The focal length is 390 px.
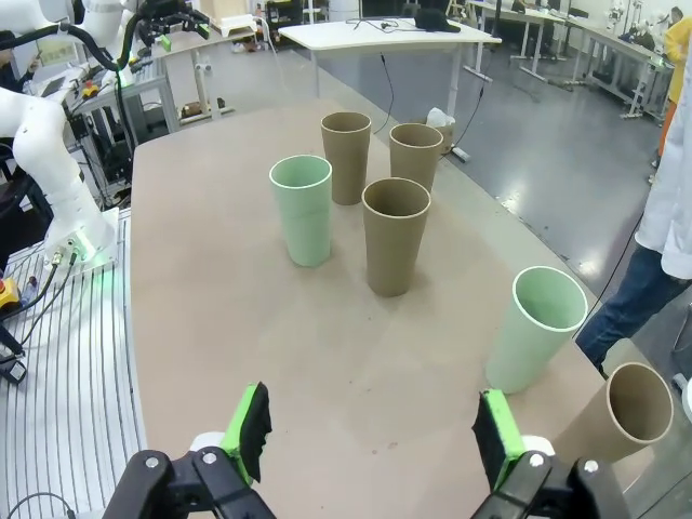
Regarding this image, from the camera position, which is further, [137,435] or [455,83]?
[455,83]

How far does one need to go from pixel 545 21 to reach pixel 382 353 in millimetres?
4746

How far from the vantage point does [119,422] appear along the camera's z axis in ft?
1.872

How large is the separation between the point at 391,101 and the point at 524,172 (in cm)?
145.1

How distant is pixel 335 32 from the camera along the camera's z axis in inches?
71.37

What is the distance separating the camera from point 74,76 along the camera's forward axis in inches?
82.85

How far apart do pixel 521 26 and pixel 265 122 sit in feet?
16.973

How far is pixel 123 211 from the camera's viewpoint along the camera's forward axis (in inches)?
38.56

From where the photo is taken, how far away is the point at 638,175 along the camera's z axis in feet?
8.025

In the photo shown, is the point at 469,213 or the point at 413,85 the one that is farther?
the point at 413,85

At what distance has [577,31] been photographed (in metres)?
3.998

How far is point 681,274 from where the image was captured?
2.113 feet

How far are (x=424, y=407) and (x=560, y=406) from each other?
18.8cm

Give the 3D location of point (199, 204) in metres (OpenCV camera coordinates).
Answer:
(-0.300, -0.136, 0.747)

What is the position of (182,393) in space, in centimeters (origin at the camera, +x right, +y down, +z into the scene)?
(-21.9, 16.2, 46.8)

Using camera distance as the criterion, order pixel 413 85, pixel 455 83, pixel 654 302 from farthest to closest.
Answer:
pixel 413 85, pixel 455 83, pixel 654 302

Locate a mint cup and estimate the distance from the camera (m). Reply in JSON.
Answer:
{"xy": [535, 328], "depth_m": 0.341}

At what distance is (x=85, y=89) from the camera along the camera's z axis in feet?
5.859
